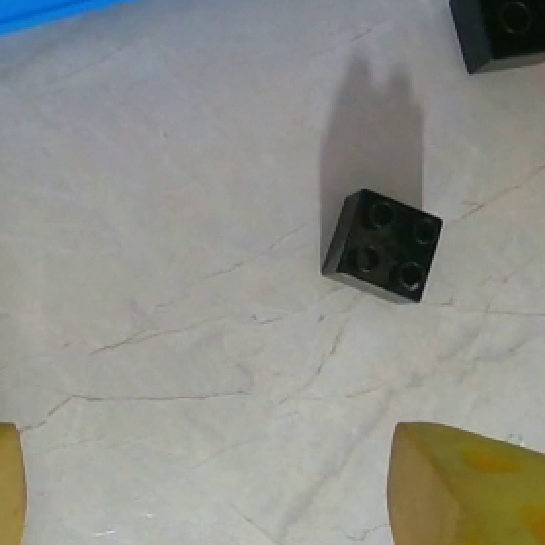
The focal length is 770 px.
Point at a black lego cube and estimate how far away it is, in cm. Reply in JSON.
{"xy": [381, 247], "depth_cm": 26.5}
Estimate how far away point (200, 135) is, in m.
0.284
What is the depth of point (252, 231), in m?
0.281
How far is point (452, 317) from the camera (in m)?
0.285
